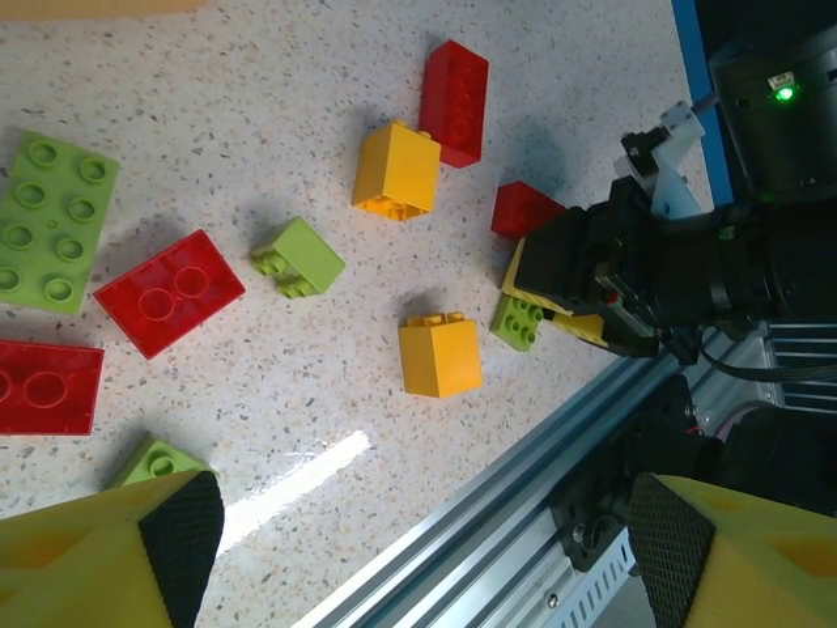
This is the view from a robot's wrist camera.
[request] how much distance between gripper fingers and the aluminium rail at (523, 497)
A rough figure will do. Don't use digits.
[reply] Twenty-eight centimetres
